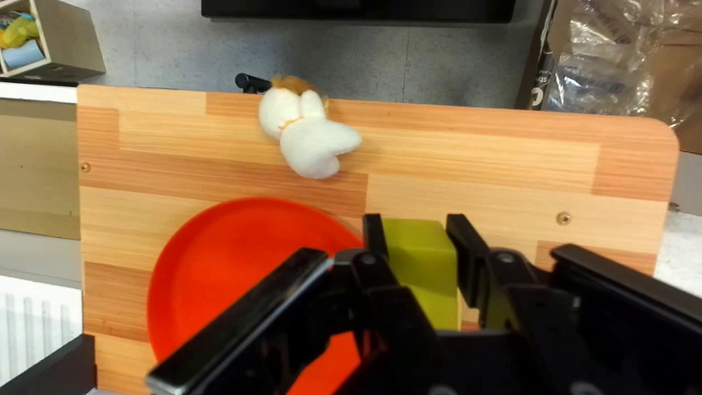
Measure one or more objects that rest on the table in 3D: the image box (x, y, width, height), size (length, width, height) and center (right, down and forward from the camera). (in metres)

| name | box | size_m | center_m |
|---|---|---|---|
| white plush toy | [259, 77, 103, 102] | [0.063, 0.040, 0.044] | [-0.026, -0.043, 0.251] |

